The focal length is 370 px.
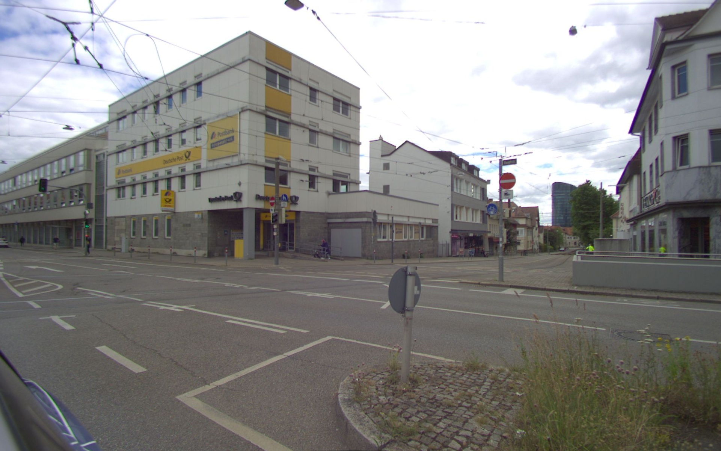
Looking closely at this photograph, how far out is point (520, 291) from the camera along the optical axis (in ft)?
36.7

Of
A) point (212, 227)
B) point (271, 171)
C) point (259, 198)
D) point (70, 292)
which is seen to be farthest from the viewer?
point (271, 171)

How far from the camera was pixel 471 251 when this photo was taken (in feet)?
176

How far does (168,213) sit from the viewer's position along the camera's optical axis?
31526mm

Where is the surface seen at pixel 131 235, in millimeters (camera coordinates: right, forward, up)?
(-21525, 36029, -1031)

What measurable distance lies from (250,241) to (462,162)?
37.6 meters

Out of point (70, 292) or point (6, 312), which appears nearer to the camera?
point (6, 312)

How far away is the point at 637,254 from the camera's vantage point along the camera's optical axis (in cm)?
1386

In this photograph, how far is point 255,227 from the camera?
25.4 meters

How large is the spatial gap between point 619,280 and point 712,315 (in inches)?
157

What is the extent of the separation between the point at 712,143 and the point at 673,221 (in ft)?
11.8

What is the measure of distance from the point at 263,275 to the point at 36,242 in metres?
63.2

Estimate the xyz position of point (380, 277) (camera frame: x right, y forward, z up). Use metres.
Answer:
(1.05, 15.21, -2.09)

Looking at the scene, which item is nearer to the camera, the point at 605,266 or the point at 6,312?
the point at 6,312

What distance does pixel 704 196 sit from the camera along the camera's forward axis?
14687mm

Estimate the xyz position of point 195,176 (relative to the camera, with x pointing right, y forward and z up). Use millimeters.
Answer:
(-12415, 29217, 3642)

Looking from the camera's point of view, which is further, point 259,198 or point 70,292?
point 259,198

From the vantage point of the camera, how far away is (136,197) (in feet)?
116

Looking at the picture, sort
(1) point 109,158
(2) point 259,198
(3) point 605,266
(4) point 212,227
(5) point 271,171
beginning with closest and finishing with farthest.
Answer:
(3) point 605,266, (2) point 259,198, (4) point 212,227, (5) point 271,171, (1) point 109,158

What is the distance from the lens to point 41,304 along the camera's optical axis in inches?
327

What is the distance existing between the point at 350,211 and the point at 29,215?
59089 millimetres

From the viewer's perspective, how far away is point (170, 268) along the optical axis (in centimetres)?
2012

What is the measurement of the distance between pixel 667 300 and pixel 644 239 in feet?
66.4
